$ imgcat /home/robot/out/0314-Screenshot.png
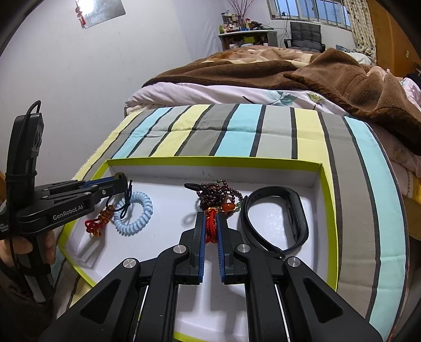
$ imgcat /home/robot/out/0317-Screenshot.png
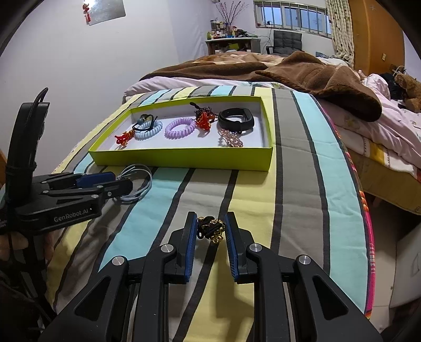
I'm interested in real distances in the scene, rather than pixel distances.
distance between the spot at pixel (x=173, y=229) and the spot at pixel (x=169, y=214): 0.02 m
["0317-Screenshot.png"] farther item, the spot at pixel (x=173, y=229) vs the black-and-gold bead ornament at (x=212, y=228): the spot at pixel (x=173, y=229)
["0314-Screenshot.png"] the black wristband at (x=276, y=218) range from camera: 0.13 m
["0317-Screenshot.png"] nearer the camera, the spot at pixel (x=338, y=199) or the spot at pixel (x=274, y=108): the spot at pixel (x=338, y=199)
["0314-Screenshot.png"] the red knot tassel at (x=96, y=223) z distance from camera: 0.16 m
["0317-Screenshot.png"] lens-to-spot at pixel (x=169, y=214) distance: 0.16 m
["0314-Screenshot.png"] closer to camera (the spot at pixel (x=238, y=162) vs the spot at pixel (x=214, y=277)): the spot at pixel (x=214, y=277)
